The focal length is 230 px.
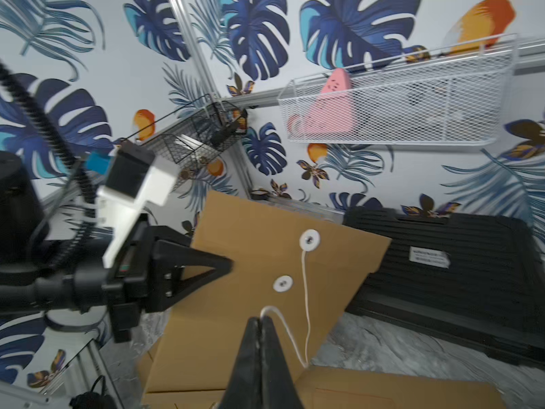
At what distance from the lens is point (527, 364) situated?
391mm

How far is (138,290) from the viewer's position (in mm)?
178

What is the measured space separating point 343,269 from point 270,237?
120 mm

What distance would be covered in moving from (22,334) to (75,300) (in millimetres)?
618

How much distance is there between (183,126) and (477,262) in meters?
0.834

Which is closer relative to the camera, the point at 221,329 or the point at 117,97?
the point at 221,329

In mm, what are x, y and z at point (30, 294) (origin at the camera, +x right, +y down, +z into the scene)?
(-198, 69, 178)

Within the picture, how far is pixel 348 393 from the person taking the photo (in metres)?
0.430

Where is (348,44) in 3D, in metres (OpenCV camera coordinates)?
(0.167, -0.330, 0.505)

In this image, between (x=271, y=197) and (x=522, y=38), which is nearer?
(x=522, y=38)

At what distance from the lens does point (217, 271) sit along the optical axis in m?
0.238

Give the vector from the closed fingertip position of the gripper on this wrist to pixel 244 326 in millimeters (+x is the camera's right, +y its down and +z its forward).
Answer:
(-34, 99, 204)

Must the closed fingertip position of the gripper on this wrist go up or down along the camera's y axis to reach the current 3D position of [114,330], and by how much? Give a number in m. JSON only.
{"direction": "down", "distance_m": 0.047}

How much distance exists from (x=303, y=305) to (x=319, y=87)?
474 millimetres

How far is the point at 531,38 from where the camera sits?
1.212ft

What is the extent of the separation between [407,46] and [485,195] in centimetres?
35.9

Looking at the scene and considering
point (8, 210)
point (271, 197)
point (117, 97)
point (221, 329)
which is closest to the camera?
point (8, 210)

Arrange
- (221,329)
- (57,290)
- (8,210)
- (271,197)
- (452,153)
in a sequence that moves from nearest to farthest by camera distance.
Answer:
(8,210), (57,290), (221,329), (452,153), (271,197)

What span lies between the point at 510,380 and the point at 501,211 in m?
0.322

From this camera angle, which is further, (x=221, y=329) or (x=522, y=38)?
(x=522, y=38)

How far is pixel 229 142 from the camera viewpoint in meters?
0.805

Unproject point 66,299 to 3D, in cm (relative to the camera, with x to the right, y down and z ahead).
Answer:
(-17.4, 7.5, 18.6)

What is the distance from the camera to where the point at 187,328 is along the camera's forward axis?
27.1 centimetres

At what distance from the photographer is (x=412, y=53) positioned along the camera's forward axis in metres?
0.456

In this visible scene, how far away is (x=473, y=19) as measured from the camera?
1.273 ft

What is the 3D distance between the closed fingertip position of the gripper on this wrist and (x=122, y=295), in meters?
0.138

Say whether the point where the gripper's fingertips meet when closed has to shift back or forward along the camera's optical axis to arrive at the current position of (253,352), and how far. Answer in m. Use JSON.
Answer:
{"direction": "back", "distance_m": 0.022}
